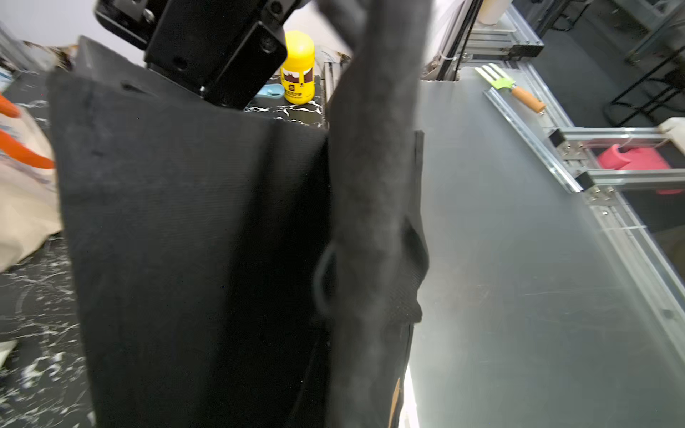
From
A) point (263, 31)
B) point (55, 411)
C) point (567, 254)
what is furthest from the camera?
point (567, 254)

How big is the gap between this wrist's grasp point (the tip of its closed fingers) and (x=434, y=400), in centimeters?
31.3

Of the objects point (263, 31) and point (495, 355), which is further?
point (495, 355)

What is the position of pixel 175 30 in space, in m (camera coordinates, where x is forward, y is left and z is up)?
(0.103, 0.069, 0.072)

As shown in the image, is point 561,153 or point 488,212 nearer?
point 488,212

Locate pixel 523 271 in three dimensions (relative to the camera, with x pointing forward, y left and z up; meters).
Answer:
(0.399, -0.315, -0.099)

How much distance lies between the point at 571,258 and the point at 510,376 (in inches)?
9.18

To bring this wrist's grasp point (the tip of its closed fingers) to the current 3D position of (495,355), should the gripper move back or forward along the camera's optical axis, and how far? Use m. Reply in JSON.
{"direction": "forward", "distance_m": 0.244}

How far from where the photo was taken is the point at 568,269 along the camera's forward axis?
16.00 inches

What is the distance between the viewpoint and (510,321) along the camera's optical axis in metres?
0.362

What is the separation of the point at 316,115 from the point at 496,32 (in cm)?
59.7

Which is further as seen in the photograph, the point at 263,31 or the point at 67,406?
the point at 67,406

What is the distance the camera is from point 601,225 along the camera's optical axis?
0.452 meters

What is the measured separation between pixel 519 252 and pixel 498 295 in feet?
0.298

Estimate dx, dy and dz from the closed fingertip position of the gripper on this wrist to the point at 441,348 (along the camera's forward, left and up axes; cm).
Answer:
(24.5, -15.2, -13.6)

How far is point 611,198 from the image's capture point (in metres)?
0.483

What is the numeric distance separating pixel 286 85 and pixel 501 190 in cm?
48.2

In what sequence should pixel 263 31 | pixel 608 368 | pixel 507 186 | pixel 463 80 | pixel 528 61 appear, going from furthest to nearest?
pixel 528 61 → pixel 463 80 → pixel 507 186 → pixel 608 368 → pixel 263 31

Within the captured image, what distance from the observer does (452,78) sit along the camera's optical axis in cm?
61.9

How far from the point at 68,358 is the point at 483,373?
550mm

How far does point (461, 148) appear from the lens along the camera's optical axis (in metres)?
0.518

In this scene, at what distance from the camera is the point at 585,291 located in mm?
391

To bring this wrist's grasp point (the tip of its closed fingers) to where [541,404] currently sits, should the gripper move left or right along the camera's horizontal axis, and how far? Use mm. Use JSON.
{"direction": "right", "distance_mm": 274}

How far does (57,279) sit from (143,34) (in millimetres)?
439

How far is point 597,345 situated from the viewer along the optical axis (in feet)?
1.163

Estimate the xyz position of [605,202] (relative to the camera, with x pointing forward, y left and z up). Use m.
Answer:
(0.477, -0.541, 0.012)

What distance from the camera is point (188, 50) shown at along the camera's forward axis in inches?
4.34
